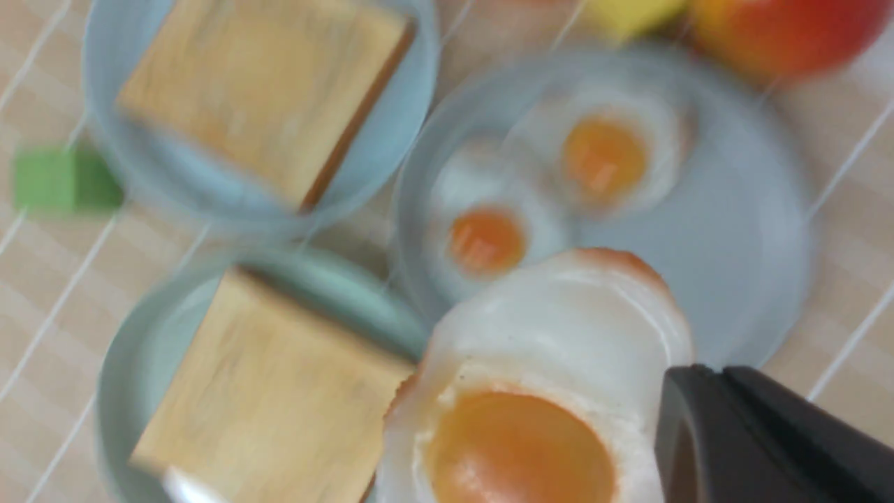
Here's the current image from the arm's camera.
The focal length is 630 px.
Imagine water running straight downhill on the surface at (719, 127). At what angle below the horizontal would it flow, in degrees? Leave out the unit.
50
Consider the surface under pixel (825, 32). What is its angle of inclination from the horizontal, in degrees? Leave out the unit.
50
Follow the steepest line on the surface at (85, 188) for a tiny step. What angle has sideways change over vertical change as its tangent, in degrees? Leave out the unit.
1
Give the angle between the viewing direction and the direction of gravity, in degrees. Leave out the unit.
10
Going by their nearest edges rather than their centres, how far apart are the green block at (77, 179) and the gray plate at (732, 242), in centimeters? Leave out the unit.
15.4
